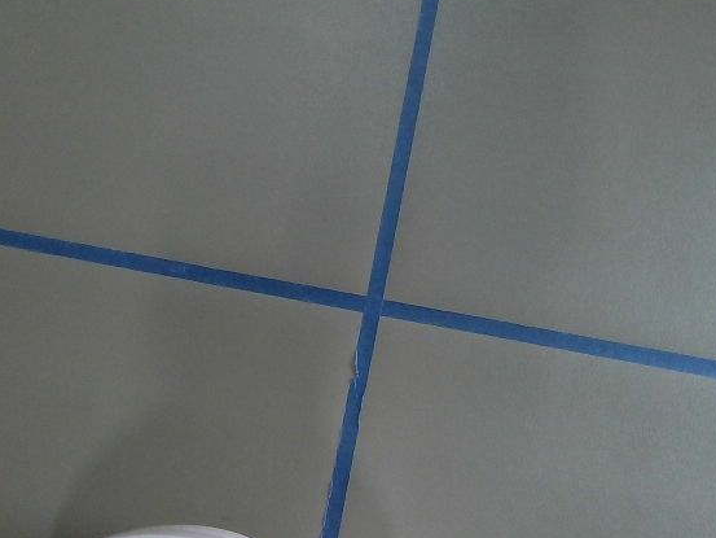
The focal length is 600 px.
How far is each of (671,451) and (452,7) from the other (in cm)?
29.8

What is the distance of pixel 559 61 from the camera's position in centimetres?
37.2

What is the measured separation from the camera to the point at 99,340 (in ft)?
1.19

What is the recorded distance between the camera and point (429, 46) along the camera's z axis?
375 mm

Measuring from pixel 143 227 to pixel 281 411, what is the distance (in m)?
0.14

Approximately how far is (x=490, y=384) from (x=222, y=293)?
0.558 ft

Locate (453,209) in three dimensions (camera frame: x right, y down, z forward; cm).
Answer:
(5.8, -3.6, 36.5)

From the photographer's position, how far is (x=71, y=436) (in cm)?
35.8

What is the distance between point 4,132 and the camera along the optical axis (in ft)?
1.24

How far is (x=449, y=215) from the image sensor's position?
0.36 metres

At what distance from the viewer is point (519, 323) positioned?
1.174ft

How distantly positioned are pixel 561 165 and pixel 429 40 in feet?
0.37

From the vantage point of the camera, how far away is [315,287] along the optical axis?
0.36m

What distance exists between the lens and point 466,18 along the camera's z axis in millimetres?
376

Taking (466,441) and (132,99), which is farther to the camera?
(132,99)

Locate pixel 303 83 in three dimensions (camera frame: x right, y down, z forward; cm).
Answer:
(-3.4, -11.5, 37.5)

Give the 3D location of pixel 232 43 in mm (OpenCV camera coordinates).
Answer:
(-79, -142, 378)

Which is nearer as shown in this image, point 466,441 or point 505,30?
point 466,441

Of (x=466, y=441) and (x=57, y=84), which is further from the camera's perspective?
(x=57, y=84)

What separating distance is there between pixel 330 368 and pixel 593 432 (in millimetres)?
159

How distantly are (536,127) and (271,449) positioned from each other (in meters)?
0.25
